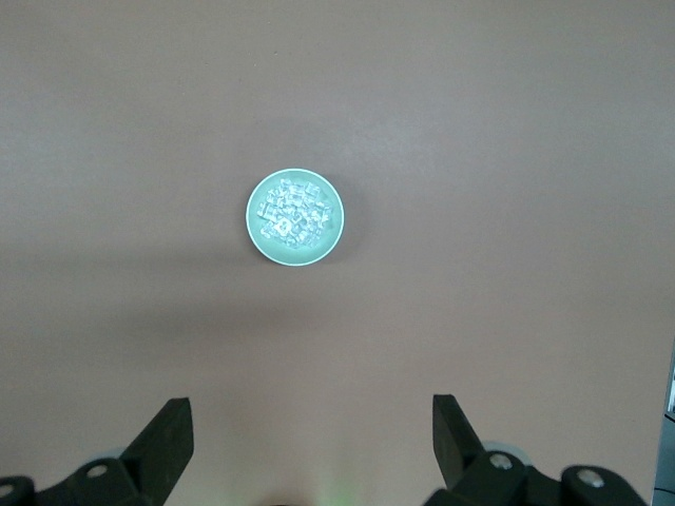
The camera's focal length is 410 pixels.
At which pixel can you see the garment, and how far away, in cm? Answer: I'd need a view that shows the garment, and this one doesn't.
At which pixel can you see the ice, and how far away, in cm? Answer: x=294, y=212, 58.6 cm
